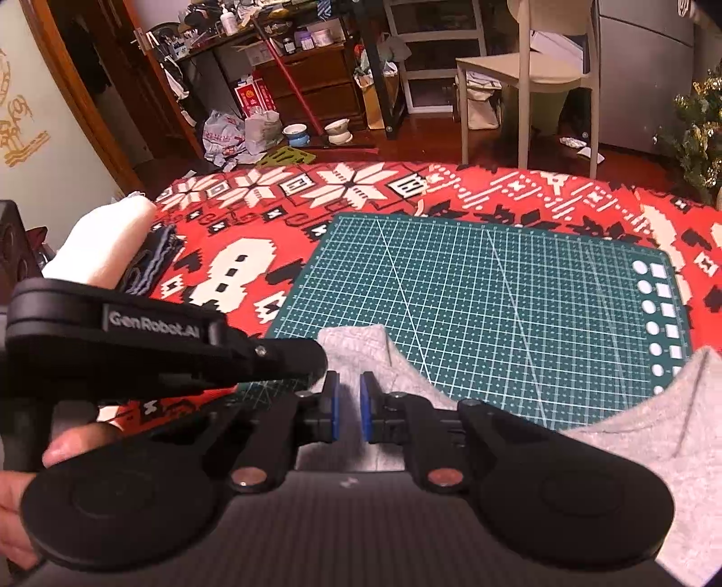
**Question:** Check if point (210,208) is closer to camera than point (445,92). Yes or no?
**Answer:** Yes.

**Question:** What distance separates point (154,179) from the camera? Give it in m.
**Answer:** 2.0 m.

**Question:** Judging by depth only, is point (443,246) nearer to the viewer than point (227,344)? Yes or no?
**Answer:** No.

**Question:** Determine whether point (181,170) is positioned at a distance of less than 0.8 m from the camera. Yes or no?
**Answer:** No.

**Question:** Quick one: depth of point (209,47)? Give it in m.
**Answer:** 1.4 m.

